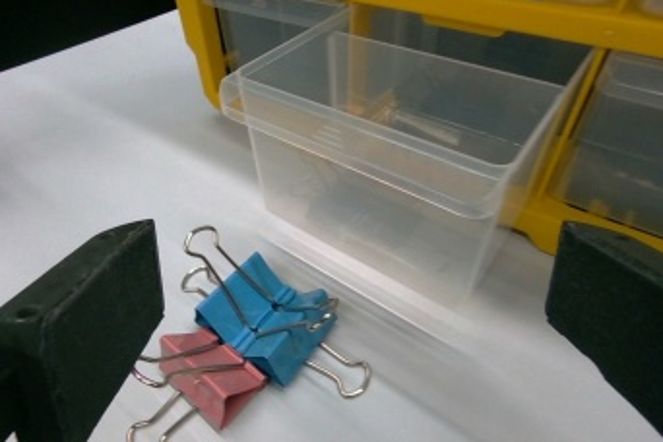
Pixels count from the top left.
### Measuring in pixels up from the bottom edge of the photo, is the pink clip at <220, 390> at a greater height than the blue binder clip at <274, 320>?
no

### If the picture loses rows of pixels from its bottom, does the pink clip at <220, 390> outlast the blue binder clip at <274, 320>?
no

